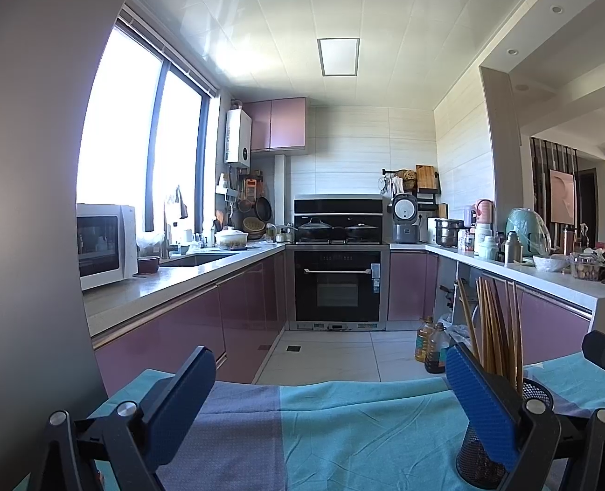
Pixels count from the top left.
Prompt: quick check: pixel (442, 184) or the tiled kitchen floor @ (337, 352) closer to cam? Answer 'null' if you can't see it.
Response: The tiled kitchen floor @ (337, 352) is closest.

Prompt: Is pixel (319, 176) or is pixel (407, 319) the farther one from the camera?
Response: That's pixel (319, 176).

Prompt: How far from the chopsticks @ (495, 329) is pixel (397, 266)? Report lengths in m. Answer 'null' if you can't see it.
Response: roughly 2.18 meters

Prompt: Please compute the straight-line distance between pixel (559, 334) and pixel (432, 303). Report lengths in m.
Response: About 1.64 meters, straight-line.

